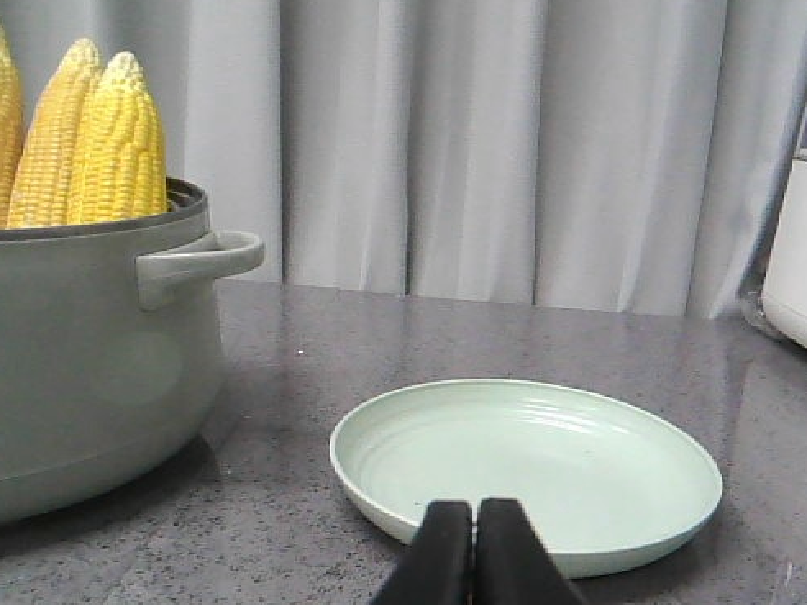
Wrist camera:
<question>The cob at column 45, row 168, relative to the gripper: left side or right side?
A. right
B. left</question>
<answer>B</answer>
<question>How much space is there between your fingertips and the green plate?
A. 0.102 metres
B. 0.330 metres
C. 0.183 metres
D. 0.595 metres</question>
<answer>B</answer>
<question>How much lateral travel brings the tool tip in line with the pot?
A. right 0.160 metres
B. left 0.160 metres</question>
<answer>B</answer>
<question>Project the fingertip-to-pot vector onto the approach axis: how long is it?
A. 0.111 metres
B. 0.055 metres
C. 0.223 metres</question>
<answer>C</answer>
